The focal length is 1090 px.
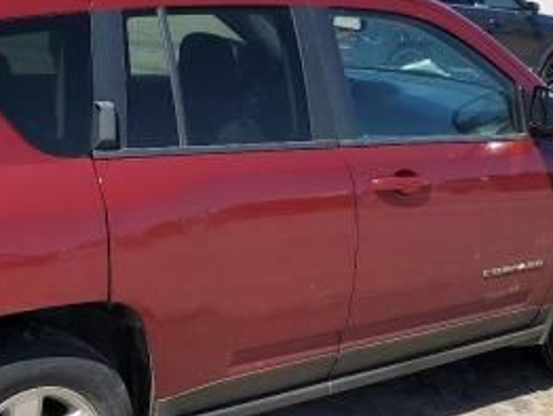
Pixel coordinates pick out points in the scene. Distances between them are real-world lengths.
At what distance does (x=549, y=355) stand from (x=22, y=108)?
2979mm

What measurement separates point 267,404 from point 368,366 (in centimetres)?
50

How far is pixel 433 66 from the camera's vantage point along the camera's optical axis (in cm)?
442

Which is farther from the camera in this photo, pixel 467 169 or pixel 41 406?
pixel 467 169

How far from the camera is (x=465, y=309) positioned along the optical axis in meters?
4.40

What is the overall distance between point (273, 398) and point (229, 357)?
12.1 inches

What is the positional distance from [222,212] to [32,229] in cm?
68

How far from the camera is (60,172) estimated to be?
3.07m

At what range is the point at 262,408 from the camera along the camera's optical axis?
3.79 metres

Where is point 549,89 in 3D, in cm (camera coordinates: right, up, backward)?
(109, 48, -457)

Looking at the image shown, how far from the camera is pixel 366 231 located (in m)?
3.85

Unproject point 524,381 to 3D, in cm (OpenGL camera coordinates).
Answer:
(115, -81, -529)

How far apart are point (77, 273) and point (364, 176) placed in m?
1.19

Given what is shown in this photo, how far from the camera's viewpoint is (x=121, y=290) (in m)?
3.19

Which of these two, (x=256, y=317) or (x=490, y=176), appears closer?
(x=256, y=317)

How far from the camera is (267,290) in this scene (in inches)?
141

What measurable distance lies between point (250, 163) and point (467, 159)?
1048mm

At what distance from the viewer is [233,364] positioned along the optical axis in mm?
3631

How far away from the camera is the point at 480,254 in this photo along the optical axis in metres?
4.32

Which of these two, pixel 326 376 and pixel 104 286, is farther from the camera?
pixel 326 376

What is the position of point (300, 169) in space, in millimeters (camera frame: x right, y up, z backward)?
(77, 126, -3660)
